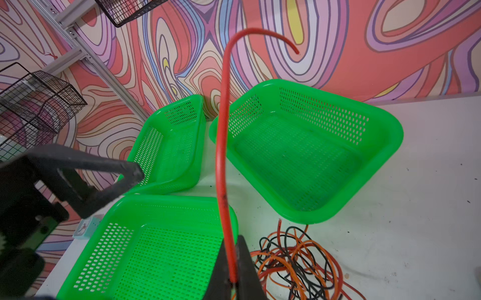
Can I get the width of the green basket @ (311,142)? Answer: 26.6 centimeters
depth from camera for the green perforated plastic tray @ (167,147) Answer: 67.9 centimeters
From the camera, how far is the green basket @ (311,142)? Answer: 43.9 centimeters
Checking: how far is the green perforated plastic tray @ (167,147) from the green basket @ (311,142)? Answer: 52.3 centimeters
